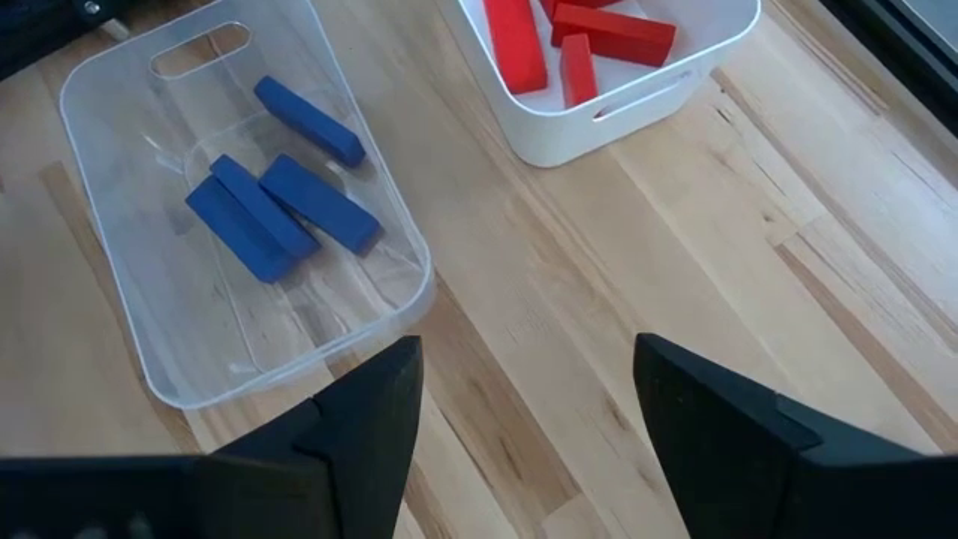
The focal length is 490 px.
Query: Tell me the move, in the camera's own directions (left/right, up/down, forward/back), that brings the blue block at (301, 189) to where the white bin at (554, 134) is. (in m) Positive means left and down and forward.
Result: (-0.150, -0.023, -0.040)
Query: When the red block at (626, 38) is moved to the blue block at (301, 189), does it go right or left in the photo?
Result: left
Query: Up or down in the image: which way must the white bin at (554, 134) move to reach the red block at (626, 38)?
Result: up
Query: Is the blue block at (301, 189) more than 0.039 m wide from edge to edge?
Result: No
